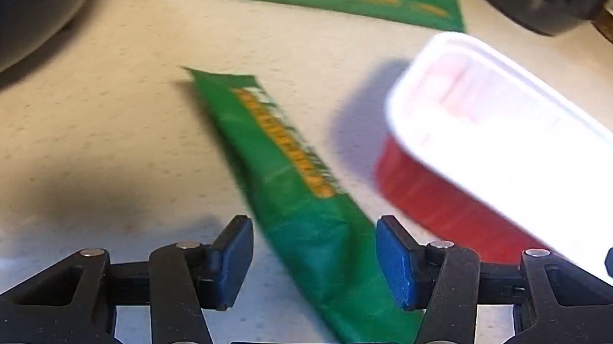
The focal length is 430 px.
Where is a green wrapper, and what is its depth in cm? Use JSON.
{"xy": [322, 236], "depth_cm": 18.1}
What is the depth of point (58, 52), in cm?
22.4
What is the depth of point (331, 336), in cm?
17.3
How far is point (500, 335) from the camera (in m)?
0.19
